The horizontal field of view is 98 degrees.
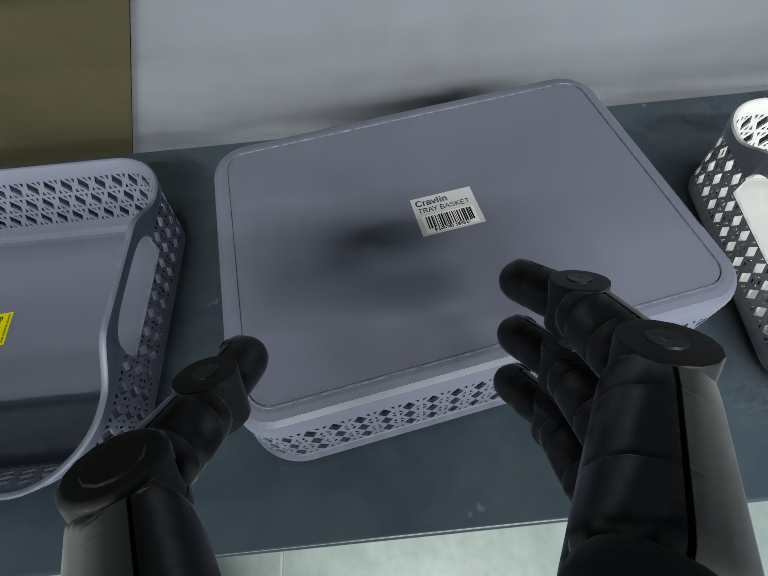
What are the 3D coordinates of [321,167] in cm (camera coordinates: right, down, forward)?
(-4.5, -8.6, 24.2)

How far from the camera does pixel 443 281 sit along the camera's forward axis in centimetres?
20.0

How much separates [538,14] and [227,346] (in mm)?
408

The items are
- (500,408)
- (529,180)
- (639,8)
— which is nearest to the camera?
(529,180)

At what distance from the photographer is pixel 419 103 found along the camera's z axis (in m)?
0.401

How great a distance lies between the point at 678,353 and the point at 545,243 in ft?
0.513

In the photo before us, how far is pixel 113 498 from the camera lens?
7.0 centimetres

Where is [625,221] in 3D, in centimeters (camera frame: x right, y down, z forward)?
(15.2, -4.2, 21.2)

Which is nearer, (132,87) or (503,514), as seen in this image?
(503,514)

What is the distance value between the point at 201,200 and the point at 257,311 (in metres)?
0.213

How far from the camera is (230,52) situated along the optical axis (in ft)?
1.089

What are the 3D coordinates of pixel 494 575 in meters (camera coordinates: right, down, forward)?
(0.301, 0.783, 0.919)

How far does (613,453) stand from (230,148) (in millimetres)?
424

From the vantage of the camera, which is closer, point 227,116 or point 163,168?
point 163,168

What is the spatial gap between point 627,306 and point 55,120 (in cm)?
54.8

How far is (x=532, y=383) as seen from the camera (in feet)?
0.418

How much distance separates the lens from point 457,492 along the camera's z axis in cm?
22.9

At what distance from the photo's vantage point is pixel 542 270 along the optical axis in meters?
0.109

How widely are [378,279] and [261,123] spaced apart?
315mm

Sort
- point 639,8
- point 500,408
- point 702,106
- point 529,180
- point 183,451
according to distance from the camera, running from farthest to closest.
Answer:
point 702,106 > point 639,8 > point 500,408 > point 529,180 > point 183,451

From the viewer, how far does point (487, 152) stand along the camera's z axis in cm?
24.1

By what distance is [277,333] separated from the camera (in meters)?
0.191

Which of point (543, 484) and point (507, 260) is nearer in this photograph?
point (507, 260)
